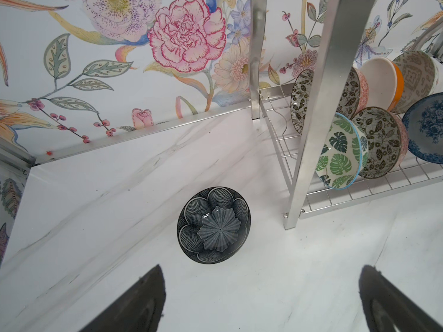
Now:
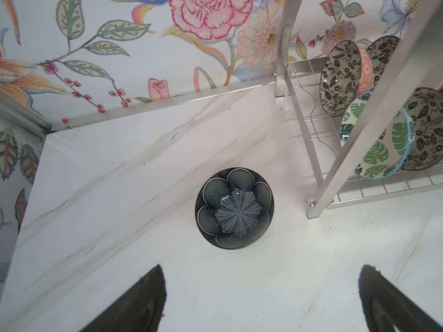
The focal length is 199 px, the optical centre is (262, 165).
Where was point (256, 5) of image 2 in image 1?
[229, 41]
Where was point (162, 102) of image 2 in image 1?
[146, 129]
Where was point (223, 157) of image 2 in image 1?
[204, 178]
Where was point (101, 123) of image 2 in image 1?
[86, 153]
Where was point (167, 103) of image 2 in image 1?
[151, 131]
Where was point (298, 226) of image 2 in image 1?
[276, 237]
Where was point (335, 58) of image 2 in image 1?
[301, 84]
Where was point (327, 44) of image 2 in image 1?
[297, 70]
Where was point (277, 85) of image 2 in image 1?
[253, 108]
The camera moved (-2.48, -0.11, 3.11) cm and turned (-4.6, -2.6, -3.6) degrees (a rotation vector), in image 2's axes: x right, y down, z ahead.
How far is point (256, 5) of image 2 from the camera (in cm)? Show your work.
In image 1: (229, 41)
Lens distortion: small, but non-square pixels can throw off triangulation
Depth ≈ 38.4 cm
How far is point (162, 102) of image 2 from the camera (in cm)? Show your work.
In image 1: (146, 129)
Lens distortion: small
With the camera's turn undone = (146, 129) rotated by (4.6, 2.6, 3.6) degrees = (159, 106)
Disparity in y = 106 − 102 = 4 px, too small to triangulate
Depth ≈ 46.9 cm
